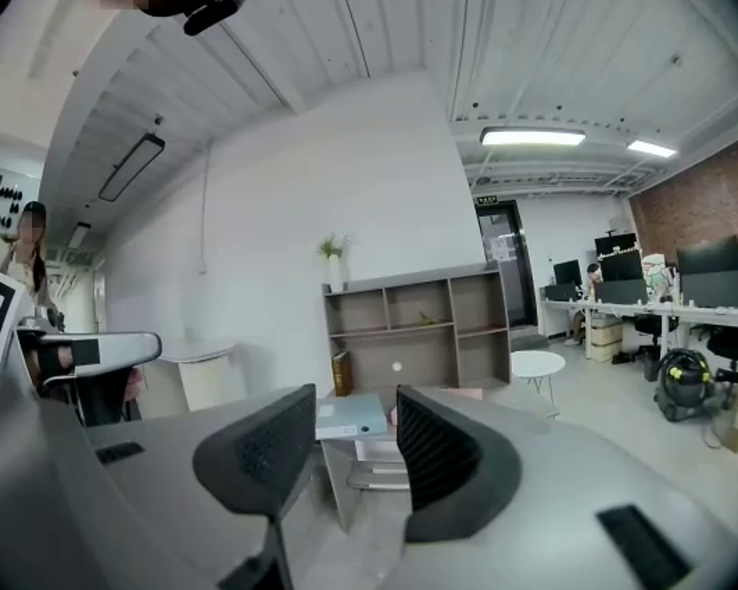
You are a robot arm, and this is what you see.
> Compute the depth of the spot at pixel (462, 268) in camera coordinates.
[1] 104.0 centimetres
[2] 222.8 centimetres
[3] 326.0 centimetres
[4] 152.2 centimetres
1
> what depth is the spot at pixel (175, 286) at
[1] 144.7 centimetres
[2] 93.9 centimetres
1
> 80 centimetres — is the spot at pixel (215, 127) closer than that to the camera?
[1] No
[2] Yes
1
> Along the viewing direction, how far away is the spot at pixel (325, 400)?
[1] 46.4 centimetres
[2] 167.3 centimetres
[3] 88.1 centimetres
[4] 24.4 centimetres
3
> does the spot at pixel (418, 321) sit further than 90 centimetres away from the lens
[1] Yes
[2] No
1
